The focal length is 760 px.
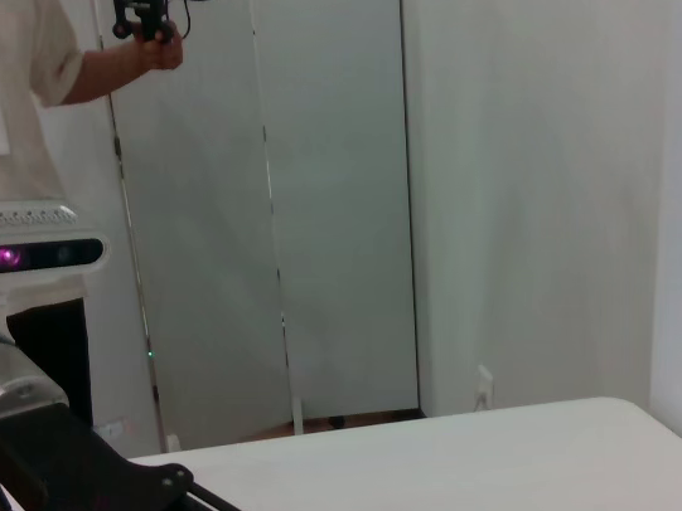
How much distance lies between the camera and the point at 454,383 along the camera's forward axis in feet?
5.871

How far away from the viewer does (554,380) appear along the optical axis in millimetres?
1237

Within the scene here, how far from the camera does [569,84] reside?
1.093 m

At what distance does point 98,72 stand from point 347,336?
103.0cm

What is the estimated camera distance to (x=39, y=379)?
0.374 m

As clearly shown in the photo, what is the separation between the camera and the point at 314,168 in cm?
198.1

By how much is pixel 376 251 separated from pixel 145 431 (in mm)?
793

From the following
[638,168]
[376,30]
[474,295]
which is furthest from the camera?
[376,30]

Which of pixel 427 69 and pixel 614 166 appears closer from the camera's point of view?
pixel 614 166

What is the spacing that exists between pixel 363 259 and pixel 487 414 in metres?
1.298

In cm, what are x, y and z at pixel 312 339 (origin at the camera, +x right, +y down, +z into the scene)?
(-8.0, 23.1, 209.0)

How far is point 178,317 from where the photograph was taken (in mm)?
2042

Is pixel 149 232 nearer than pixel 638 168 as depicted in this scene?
No

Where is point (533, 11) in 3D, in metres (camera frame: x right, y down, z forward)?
(0.296, -0.374, 1.184)

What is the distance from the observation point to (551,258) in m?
1.198

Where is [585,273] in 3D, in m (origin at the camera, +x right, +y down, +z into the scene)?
(0.352, 0.026, 1.093)

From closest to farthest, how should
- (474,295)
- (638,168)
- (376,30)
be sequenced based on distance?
1. (638,168)
2. (474,295)
3. (376,30)

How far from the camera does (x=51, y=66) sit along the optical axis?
128.2 cm

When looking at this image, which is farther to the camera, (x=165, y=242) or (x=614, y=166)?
(x=165, y=242)

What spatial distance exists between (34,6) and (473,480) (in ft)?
3.343

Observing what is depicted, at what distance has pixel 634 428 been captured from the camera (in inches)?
28.39

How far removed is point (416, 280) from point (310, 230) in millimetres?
311

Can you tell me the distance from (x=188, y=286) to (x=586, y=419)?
56.53 inches
